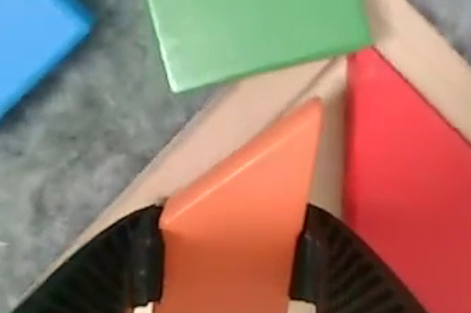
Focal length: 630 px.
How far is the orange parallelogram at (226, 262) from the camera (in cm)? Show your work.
Actual size: about 2.5 cm
Endpoints: (163, 250), (290, 275)
Size in pixels = sqrt((290 - 163)^2 + (275 - 250)^2) = 129 px
Distance from the camera = focal length * actual size / size in pixels = 630 * 2.5 / 129 = 12.2 cm
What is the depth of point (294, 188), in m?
0.115
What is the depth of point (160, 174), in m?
0.124
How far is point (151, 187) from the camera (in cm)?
12.5
